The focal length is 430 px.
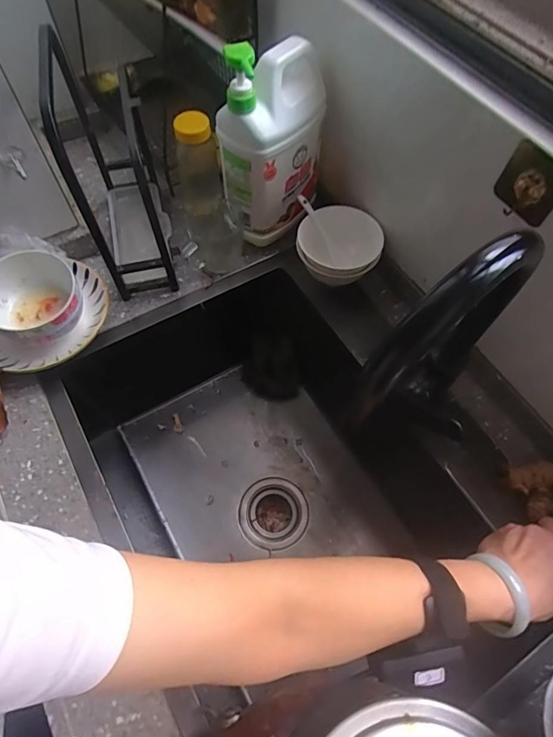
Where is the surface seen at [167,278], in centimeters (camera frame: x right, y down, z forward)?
(-15.5, -12.8, 61.3)

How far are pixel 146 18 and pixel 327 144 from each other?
1.114 feet

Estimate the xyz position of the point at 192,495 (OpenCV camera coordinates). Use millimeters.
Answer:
(-137, 207, 704)

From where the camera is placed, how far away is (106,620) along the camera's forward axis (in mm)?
188

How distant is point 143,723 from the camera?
40.0 centimetres

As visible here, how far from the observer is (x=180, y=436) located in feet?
2.464

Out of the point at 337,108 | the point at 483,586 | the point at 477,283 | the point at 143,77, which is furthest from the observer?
the point at 143,77

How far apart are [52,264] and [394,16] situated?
48.5cm

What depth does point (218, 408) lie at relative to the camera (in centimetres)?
77.6

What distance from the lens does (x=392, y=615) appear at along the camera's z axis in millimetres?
292

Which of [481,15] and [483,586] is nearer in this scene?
[483,586]

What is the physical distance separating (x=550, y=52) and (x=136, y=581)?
519mm

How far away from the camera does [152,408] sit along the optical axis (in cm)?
76.0

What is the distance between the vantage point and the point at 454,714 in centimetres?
36.1

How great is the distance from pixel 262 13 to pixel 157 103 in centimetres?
26.6

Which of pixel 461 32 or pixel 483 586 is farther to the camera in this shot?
pixel 461 32

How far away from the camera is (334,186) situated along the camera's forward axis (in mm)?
658

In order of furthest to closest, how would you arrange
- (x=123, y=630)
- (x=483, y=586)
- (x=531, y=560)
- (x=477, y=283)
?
(x=531, y=560)
(x=483, y=586)
(x=477, y=283)
(x=123, y=630)

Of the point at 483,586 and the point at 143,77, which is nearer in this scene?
the point at 483,586

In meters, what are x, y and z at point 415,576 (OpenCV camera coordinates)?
(0.102, 0.153, 0.318)

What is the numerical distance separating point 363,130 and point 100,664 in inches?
25.80

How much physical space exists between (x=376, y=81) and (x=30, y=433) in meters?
0.625

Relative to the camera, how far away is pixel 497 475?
508 millimetres
